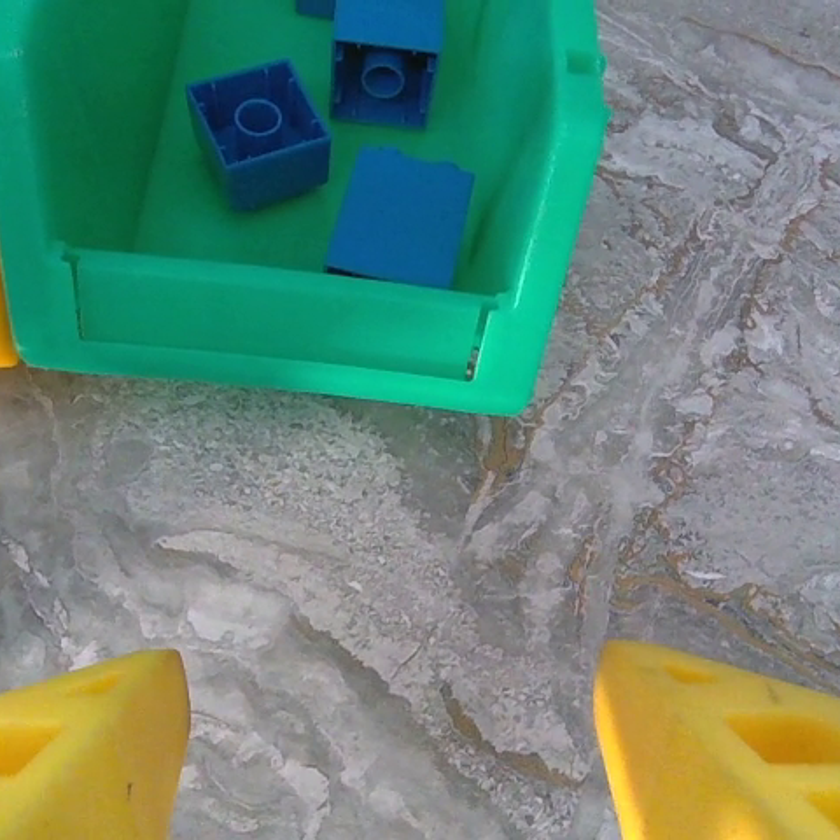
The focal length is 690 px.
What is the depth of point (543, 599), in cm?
17.8
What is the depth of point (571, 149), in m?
0.133
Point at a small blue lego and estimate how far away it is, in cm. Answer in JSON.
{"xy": [389, 42], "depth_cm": 19.3}
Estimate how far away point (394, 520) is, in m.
0.182
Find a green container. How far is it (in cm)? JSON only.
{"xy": [135, 279], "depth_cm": 14.8}
